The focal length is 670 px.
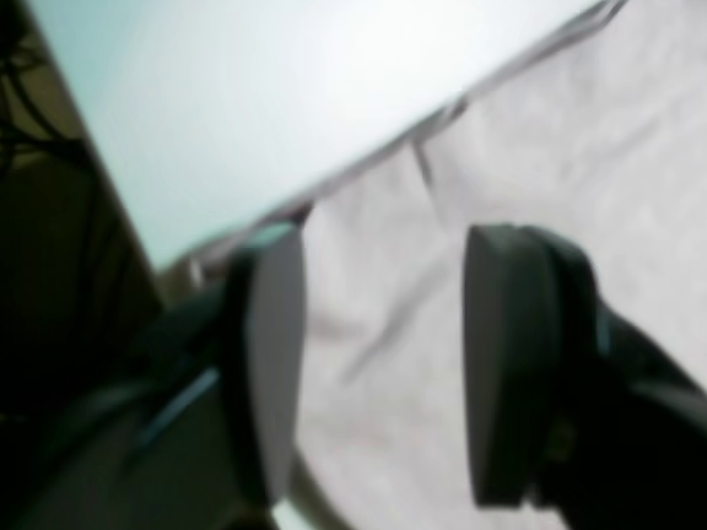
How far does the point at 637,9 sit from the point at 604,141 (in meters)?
0.05

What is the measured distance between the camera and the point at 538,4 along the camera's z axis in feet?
0.78

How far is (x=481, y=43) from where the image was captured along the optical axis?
229 millimetres

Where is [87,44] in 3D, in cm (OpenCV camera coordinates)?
(-6.2, -5.1, 16.3)

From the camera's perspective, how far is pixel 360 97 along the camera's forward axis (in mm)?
209

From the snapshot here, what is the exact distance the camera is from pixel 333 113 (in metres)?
0.20

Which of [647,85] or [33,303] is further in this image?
[33,303]

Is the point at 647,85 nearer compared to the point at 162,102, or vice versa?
the point at 162,102

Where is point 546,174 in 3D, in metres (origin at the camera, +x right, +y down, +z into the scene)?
(0.075, -0.035, 0.257)

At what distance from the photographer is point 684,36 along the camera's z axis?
282 millimetres

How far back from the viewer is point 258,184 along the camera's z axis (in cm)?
19.5

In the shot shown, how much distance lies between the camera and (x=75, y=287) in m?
0.88

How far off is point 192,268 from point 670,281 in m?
0.24

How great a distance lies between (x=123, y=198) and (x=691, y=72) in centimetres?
24.8

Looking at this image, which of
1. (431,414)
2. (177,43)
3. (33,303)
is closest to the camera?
(177,43)

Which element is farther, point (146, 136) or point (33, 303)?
point (33, 303)

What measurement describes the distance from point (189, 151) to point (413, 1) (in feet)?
0.28

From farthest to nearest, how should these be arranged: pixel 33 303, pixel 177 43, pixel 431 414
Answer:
pixel 33 303 → pixel 431 414 → pixel 177 43

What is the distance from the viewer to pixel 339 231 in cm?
21.2

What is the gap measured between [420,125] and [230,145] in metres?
0.07

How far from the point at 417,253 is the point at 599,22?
0.382 ft

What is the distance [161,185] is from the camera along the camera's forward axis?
179 millimetres

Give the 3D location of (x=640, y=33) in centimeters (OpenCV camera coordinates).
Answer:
(11.6, -9.3, 26.8)
